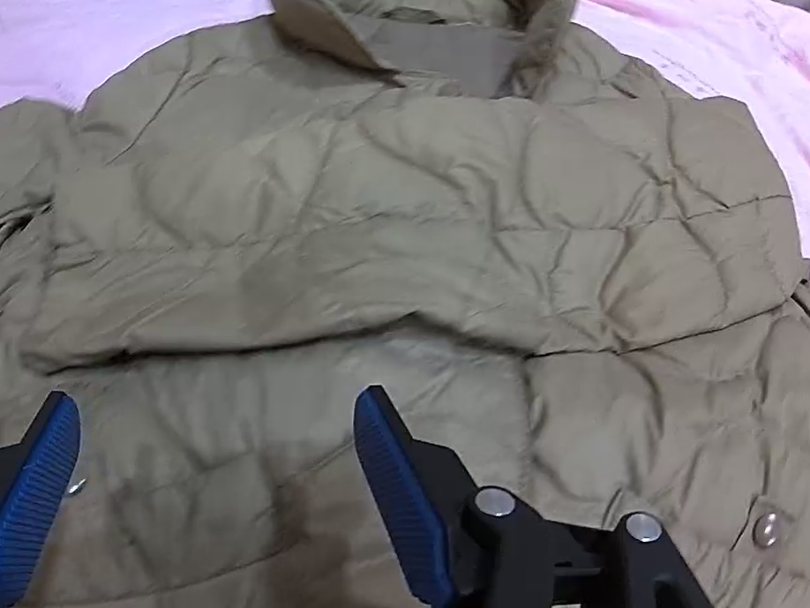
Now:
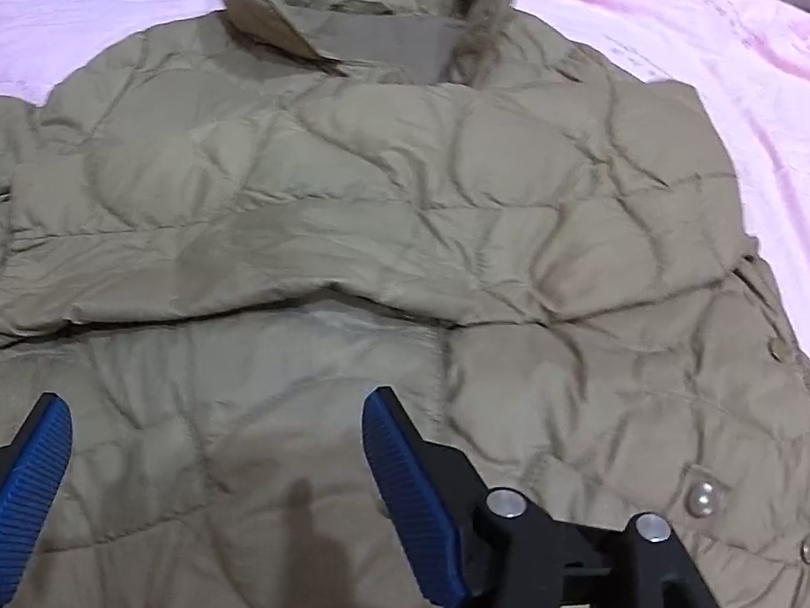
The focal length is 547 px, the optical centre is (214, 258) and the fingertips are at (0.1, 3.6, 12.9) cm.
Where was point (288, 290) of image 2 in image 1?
[365, 319]
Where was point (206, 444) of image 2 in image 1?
[280, 487]
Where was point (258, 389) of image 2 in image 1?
[335, 426]
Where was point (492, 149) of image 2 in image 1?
[559, 168]
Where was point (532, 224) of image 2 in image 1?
[602, 247]
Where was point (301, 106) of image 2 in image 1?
[361, 117]
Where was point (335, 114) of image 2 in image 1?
[400, 127]
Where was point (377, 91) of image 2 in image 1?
[439, 103]
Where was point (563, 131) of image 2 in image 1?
[626, 150]
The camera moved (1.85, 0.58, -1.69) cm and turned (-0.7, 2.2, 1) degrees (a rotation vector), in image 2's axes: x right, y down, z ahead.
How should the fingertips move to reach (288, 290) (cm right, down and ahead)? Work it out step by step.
Match in image 1: (365, 319)
Lens distortion: too large to triangulate
Depth ≈ 20.7 cm
Right of the camera = (x − centre x) × depth / focal length = (288 − 214) × 20.7 / 547 = 2.8 cm
Down from the camera = (y − centre y) × depth / focal length = (290 − 258) × 20.7 / 547 = 1.2 cm
Offset = (right, down, depth) − fingertips = (2.8, 1.2, 20.7) − (0.1, 3.6, 12.9) = (2.7, -2.4, 7.8) cm
Between the fingers? no
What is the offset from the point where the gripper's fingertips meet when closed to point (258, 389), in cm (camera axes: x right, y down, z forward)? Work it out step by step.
Match in image 1: (335, 426)
Lens distortion: too large to triangulate
Depth ≈ 18.8 cm
Right of the camera = (x − centre x) × depth / focal length = (258 − 214) × 18.8 / 547 = 1.5 cm
Down from the camera = (y − centre y) × depth / focal length = (389 − 258) × 18.8 / 547 = 4.5 cm
Offset = (right, down, depth) − fingertips = (1.5, 4.5, 18.8) − (0.1, 3.6, 12.9) = (1.4, 0.9, 5.9) cm
Between the fingers? no
